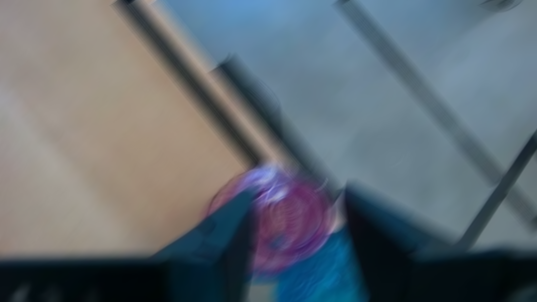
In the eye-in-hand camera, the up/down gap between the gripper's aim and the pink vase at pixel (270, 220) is 0.01 meters down.
